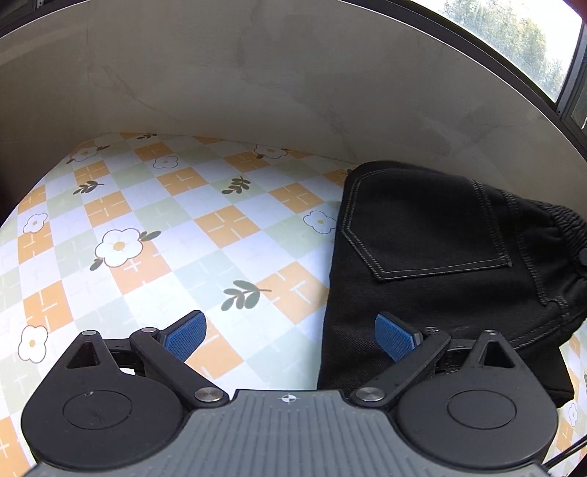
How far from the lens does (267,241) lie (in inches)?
11.34

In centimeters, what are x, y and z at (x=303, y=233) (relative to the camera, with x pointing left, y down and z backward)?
(-0.9, -1.6, -30.8)

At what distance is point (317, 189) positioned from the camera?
1.238ft

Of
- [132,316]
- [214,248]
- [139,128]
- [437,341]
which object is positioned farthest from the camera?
[139,128]

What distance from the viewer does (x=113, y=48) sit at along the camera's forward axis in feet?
0.839

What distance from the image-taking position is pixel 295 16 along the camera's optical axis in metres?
0.253

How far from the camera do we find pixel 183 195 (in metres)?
0.312

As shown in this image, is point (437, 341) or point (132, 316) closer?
point (437, 341)

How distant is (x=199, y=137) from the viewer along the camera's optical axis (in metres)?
0.422

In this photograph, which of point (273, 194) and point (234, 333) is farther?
point (273, 194)

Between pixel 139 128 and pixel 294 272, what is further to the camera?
pixel 139 128

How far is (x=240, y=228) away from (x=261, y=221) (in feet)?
0.088

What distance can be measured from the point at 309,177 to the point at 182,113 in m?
0.235

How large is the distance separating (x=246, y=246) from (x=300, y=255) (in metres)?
0.057

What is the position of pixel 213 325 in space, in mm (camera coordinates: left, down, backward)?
(66, 63, -209)

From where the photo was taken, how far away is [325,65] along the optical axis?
12.19 inches

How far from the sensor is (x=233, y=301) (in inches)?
9.00

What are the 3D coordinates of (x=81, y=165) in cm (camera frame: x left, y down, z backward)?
(33.7, -13.0, -31.8)

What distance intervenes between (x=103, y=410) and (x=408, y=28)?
43.2 cm

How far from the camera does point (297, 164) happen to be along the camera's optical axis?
417 millimetres

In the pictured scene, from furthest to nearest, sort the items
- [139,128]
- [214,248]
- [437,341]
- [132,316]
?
[139,128] → [214,248] → [132,316] → [437,341]

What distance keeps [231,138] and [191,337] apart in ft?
1.277

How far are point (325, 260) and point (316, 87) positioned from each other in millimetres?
248
